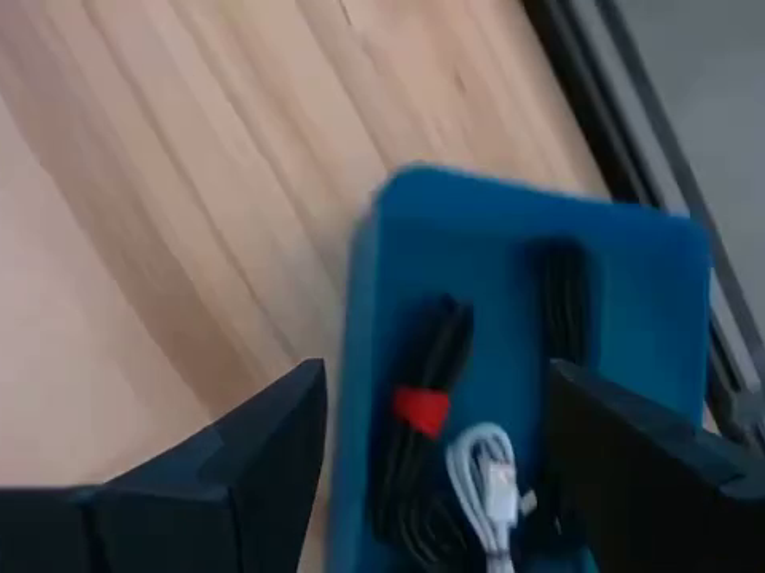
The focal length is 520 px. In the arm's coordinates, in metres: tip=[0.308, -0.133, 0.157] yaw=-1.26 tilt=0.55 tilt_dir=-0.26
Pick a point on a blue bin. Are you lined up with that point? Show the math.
Blue bin: pixel (451, 228)
Where the gripper would land: (314, 355)
Gap right in the picture ≈ 0.075 m
Gap up in the picture ≈ 0.068 m
Picture right, in the arm's axes = (cos(yaw), sin(yaw)) = (cos(-1.26), sin(-1.26)) = (0.306, -0.952)
Picture up, in the arm's axes = (-sin(yaw), cos(yaw)) = (0.952, 0.306)
Move = gap right × picture right + gap up × picture up = 0.075 × (0.306, -0.952) + 0.068 × (0.952, 0.306) = (0.088, -0.051) m
Goal = tip + move = (0.308, -0.133) + (0.088, -0.051) = (0.396, -0.184) m
Distance to move = √(0.088² + (-0.051)²) = 0.102 m
Lined up (within 0.02 m)? 0.102 ≥ 0.02, so no
